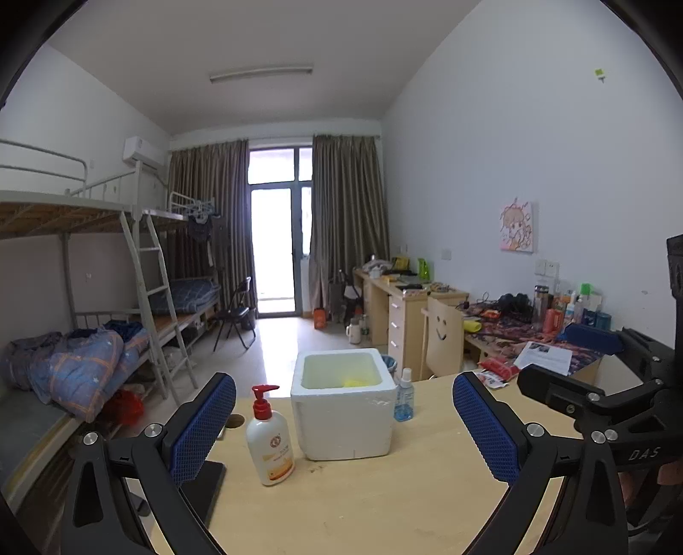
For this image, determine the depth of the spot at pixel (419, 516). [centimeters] 28.2
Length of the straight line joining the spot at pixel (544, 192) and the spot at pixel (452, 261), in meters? 1.114
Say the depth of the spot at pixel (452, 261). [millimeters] 2088
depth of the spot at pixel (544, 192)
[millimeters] 1014
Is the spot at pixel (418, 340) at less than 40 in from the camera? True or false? false
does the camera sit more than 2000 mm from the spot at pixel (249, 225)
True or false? true
